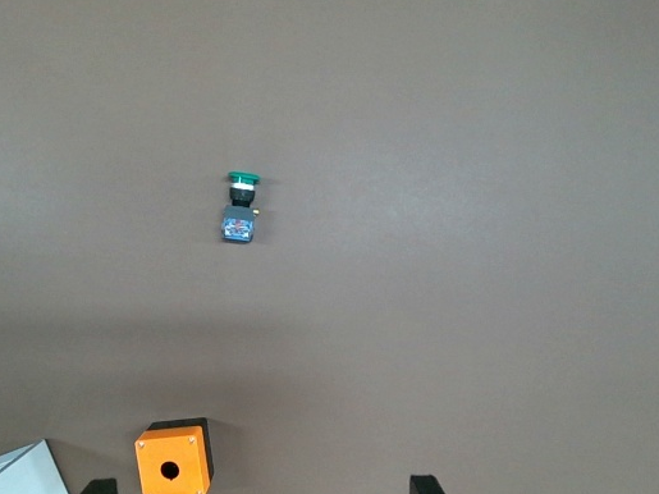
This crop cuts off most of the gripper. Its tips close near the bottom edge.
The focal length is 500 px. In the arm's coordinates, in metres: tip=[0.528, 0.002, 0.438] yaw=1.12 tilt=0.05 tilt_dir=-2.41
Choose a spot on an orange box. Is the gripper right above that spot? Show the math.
Orange box: at (173, 453)
Spot straight below the gripper: (303, 318)
Error right in the image ≈ -0.149 m
Error up in the image ≈ -0.147 m
Image right, in the arm's axes = (cos(yaw), sin(yaw)) = (cos(1.12), sin(1.12)) = (0.436, 0.900)
Image up, in the arm's axes = (-sin(yaw), cos(yaw)) = (-0.900, 0.436)
Move = error right × image right + error up × image up = -0.149 × (0.436, 0.900) + (-0.147) × (-0.900, 0.436) = (0.067, -0.198) m
Goal = tip + move = (0.528, 0.002) + (0.067, -0.198) = (0.595, -0.196) m
Length of the move = √(0.067² + (-0.198)²) = 0.209 m
Lined up (within 0.02 m)? 0.209 ≥ 0.02, so no
